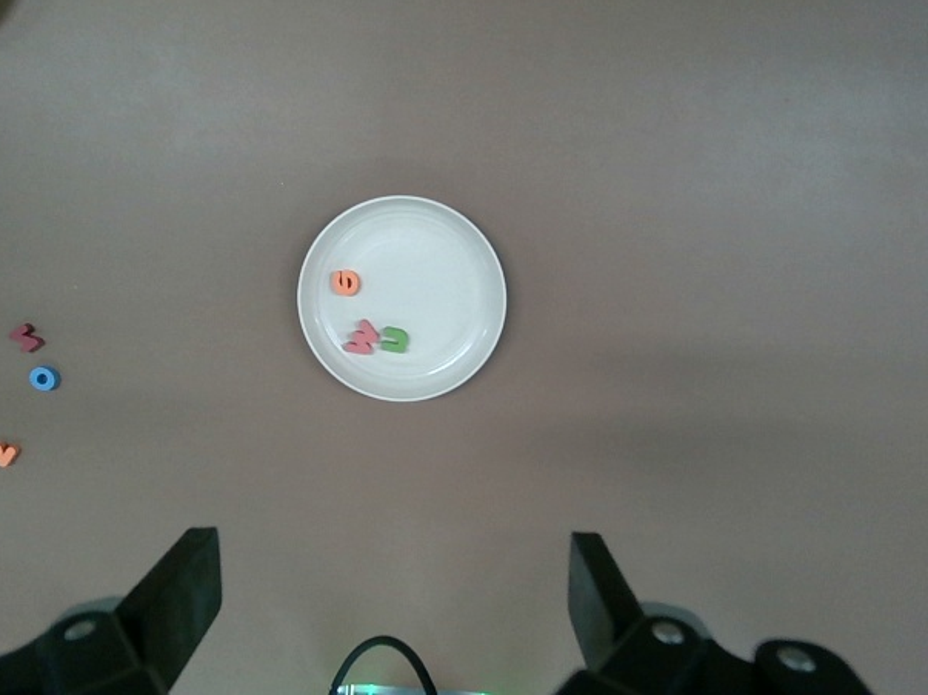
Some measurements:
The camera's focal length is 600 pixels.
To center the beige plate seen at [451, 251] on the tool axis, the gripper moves 2.7 centimeters right and 8.6 centimeters up.
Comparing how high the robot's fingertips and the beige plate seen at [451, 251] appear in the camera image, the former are lower.
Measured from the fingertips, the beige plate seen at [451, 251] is 43.4 centimeters away.
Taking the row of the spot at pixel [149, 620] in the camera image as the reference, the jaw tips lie above it.
